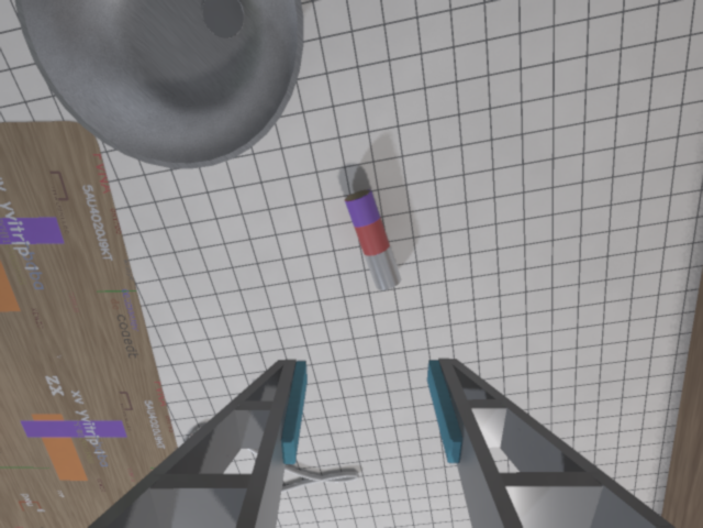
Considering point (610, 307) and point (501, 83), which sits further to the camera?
point (610, 307)

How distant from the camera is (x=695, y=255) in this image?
0.284m

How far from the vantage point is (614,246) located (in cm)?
28.3

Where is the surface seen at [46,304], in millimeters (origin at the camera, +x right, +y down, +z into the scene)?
(-225, 30, 312)

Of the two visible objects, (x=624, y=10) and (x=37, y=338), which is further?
(x=37, y=338)

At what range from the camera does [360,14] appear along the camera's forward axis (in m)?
0.231

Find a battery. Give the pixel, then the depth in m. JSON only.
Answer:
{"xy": [372, 239], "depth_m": 0.266}

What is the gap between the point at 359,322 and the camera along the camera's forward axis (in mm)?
312

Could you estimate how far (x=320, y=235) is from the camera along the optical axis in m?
0.285

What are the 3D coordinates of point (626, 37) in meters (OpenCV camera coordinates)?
(0.152, -0.124, 0.233)

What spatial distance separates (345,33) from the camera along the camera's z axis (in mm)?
235

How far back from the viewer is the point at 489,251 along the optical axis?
28.7cm

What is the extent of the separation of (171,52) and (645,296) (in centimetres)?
34.4

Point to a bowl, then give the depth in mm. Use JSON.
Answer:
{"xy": [167, 73], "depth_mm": 242}

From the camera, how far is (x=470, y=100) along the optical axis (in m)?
0.248

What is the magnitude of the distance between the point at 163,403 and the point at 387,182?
25.7cm

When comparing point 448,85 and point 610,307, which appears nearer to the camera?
point 448,85

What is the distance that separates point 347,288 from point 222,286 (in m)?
0.090

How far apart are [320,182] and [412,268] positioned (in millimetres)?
87
